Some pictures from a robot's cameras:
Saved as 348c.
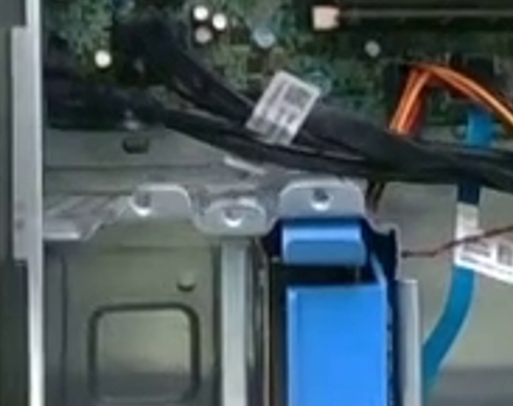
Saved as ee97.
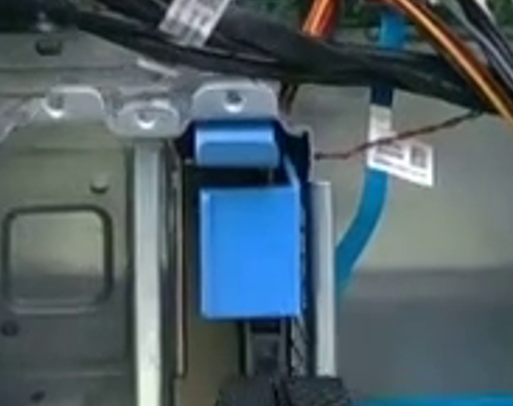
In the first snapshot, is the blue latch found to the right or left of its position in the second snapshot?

right

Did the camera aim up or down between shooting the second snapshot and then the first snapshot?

up

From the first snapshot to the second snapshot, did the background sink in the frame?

no

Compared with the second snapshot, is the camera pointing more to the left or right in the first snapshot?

left

